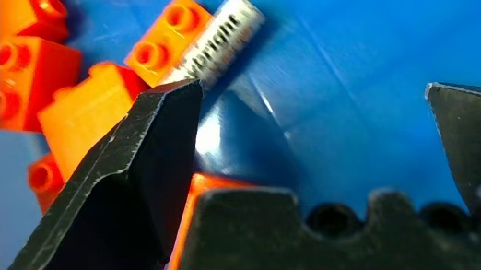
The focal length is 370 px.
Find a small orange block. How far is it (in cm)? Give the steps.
Location: (182, 21)
Opposite edges: (139, 74), (197, 3)
Apparent span = √((197 - 139)² + (74 - 3)²) = 92 px
Physical span ≈ 2.9 cm
Distance = focal length · physical span / apparent span = 370 · 2.9 / 92 = 11.7 cm
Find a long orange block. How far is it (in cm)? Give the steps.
Location: (85, 110)
Opposite edges: (51, 149), (123, 67)
Apparent span = √((123 - 51)² + (149 - 67)²) = 109 px
Physical span ≈ 3.2 cm
Distance = focal length · physical span / apparent span = 370 · 3.2 / 109 = 10.9 cm
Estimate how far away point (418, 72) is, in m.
0.11
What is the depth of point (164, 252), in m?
0.07
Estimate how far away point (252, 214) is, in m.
0.05
